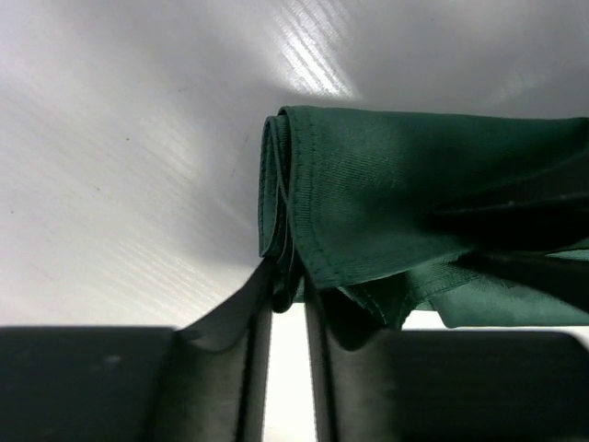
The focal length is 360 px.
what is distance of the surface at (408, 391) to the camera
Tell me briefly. The camera sees the surface at (408, 391) at a depth of 3.1 centimetres.
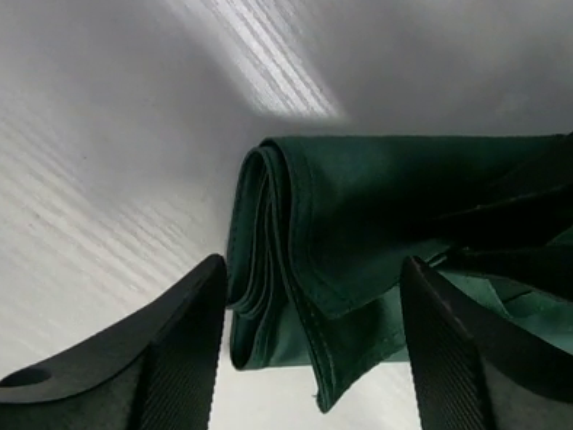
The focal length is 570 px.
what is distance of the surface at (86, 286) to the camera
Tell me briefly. The camera sees the surface at (86, 286) at a depth of 18.2 centimetres.
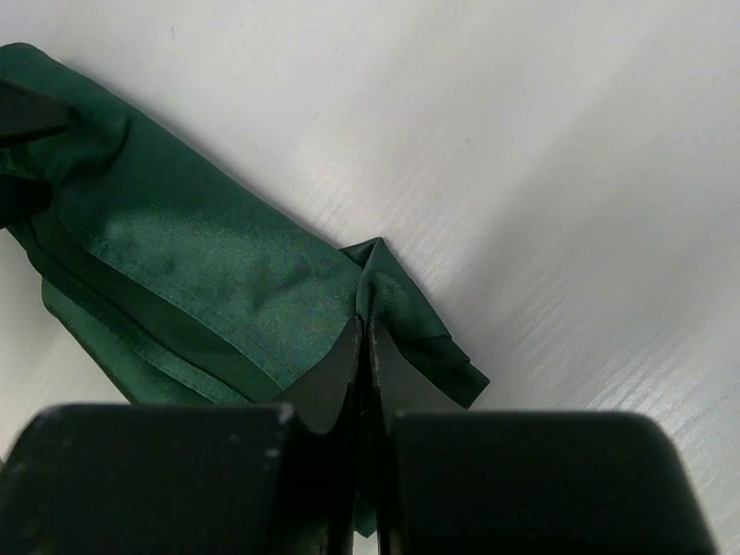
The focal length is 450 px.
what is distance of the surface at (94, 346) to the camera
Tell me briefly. The camera sees the surface at (94, 346) at a depth of 19.4 centimetres.
